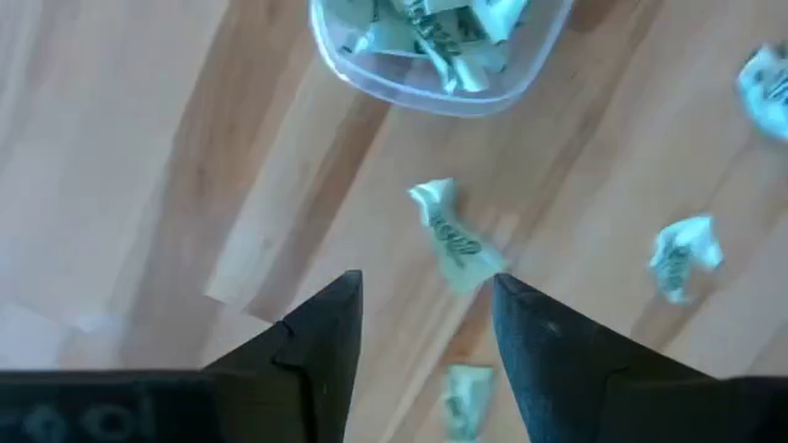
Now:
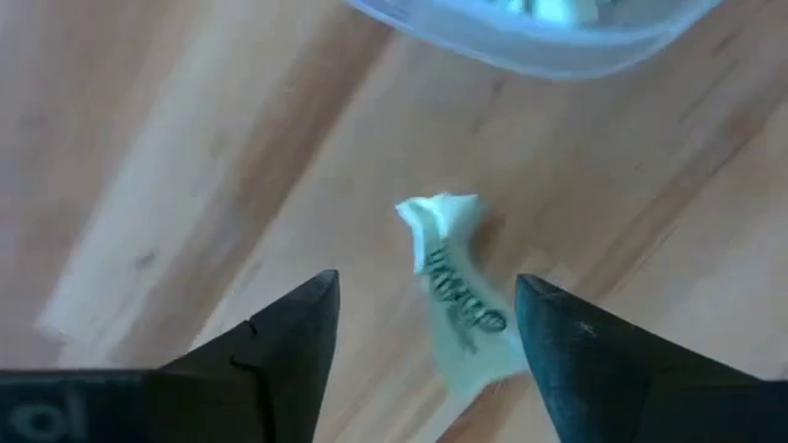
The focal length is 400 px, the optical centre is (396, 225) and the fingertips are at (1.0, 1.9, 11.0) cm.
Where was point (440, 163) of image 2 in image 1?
[428, 164]
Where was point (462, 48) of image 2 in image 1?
[428, 108]
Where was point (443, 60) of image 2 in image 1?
[419, 115]
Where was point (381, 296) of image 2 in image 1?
[407, 242]
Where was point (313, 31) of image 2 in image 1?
[348, 109]
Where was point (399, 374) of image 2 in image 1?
[426, 288]
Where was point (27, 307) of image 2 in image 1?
[197, 283]
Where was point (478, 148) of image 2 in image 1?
[447, 154]
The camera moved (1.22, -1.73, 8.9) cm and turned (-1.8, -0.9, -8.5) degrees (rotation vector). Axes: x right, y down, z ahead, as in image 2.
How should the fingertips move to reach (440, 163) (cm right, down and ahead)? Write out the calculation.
Same point in image 1: (428, 164)
Lens distortion: small
With the camera's turn undone = (428, 164) rotated by (1.8, 0.9, 8.5) degrees = (444, 157)
Shift in y = 157 − 163 = -6 px, too small to triangulate
Estimated depth ≈ 11.4 cm
Right of the camera = (x − centre x) × depth / focal length = (440 − 396) × 11.4 / 400 = 1.3 cm
Down from the camera = (y − centre y) × depth / focal length = (163 − 225) × 11.4 / 400 = -1.8 cm
From the fingertips = (right, down, depth) − fingertips = (1.3, -1.8, 11.4) − (1.0, 1.9, 11.0) = (0.3, -3.7, 0.4) cm
Is that point where the fingertips would close? no
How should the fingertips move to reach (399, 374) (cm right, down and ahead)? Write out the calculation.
Same point in image 1: (426, 288)
Lens distortion: small
With the camera's turn undone = (426, 288) rotated by (1.8, 0.9, 8.5) degrees = (423, 279)
Shift in y = 279 − 374 = -95 px
Pixels from centre = 279 − 225 = 54 px
Depth = (focal length × move down − pixels from centre × move ahead) / shift = (400 × (-1.73) − 54 × 8.9) / (-95) = (-692 − 480.6) / (-95) = -1172.6 / (-95) = 12.3 cm
Right of the camera = (x − centre x) × depth / focal length = (399 − 396) × 12.3 / 400 = 0.1 cm
Down from the camera = (y − centre y) × depth / focal length = (374 − 225) × 12.3 / 400 = 4.6 cm
From the fingertips = (right, down, depth) − fingertips = (0.1, 4.6, 12.3) − (1.0, 1.9, 11.0) = (-0.9, 2.7, 1.3) cm
Is that point where the fingertips would close? no
